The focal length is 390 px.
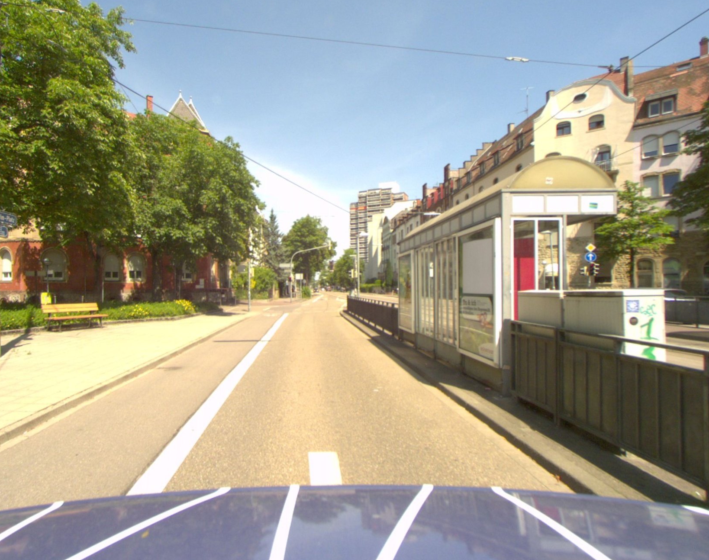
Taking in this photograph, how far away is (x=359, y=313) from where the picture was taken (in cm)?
1807

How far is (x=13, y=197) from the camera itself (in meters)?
12.1

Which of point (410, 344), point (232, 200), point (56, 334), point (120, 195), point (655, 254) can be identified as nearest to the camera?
point (410, 344)

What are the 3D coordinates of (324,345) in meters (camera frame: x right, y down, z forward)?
(-0.93, 1.85, 11.12)

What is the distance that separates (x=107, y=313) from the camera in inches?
548

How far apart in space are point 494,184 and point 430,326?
151 ft

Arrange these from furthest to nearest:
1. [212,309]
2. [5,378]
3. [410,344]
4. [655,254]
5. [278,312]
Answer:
[655,254], [278,312], [212,309], [410,344], [5,378]

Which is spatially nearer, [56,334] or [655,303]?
[56,334]

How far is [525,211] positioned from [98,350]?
9.66 meters

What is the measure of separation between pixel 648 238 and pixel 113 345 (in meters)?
37.2

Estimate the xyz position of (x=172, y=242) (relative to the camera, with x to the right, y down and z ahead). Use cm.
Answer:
(-1000, -207, 2019)

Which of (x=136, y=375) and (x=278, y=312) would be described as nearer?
(x=136, y=375)

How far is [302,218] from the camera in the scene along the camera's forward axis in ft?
199

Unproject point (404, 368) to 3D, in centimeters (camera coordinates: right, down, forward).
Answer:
(89, 171, 777)

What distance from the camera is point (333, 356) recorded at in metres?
9.30

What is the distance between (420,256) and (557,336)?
4.54m

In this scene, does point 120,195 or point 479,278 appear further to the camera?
point 120,195

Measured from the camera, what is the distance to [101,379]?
251 inches

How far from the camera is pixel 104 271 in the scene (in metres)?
30.9

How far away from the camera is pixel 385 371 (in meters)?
7.79

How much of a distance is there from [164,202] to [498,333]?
1856cm

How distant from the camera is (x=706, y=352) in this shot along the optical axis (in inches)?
427

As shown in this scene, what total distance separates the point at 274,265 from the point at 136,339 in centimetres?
4294
